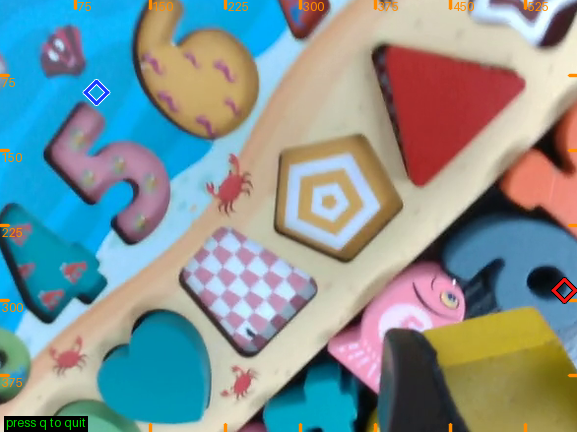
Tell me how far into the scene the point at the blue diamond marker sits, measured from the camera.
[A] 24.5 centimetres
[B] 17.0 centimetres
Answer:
[B]
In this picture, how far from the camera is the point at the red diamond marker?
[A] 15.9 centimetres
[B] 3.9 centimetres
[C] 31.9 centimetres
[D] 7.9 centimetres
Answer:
[A]
